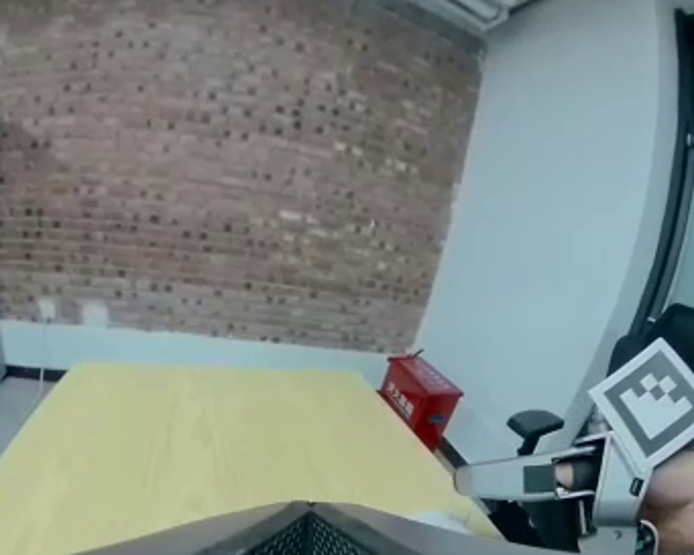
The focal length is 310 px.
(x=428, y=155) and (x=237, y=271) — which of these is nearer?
(x=237, y=271)

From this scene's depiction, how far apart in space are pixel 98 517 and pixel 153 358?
1.54m

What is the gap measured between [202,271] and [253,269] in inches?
10.38

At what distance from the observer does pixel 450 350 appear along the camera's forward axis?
1.73 metres

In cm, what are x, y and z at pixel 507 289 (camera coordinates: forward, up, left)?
(146.9, -3.5, -78.9)

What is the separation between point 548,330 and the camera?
1215mm

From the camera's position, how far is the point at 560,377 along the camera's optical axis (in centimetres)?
110.1

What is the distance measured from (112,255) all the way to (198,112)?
809 mm

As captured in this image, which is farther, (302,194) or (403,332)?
(403,332)

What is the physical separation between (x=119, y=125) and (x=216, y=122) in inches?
18.45

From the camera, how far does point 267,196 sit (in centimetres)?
154.2

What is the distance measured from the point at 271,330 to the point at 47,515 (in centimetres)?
154.0

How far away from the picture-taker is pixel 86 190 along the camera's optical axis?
3.940 feet

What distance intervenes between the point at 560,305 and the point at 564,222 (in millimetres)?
358

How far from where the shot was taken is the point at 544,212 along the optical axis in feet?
4.42

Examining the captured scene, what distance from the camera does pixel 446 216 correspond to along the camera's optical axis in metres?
1.94

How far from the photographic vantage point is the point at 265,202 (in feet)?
5.06

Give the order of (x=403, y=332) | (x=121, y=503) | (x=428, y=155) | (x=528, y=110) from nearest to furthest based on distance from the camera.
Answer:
1. (x=121, y=503)
2. (x=528, y=110)
3. (x=428, y=155)
4. (x=403, y=332)

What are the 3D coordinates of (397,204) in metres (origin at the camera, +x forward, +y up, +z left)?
(1.809, 0.422, -0.291)

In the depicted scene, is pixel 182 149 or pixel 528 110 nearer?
pixel 182 149

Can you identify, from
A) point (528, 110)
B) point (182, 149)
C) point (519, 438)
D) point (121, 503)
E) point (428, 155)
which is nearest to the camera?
point (121, 503)

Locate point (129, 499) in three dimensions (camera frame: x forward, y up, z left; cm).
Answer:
(20.1, -20.9, 21.2)

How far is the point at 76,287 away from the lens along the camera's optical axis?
1236 mm
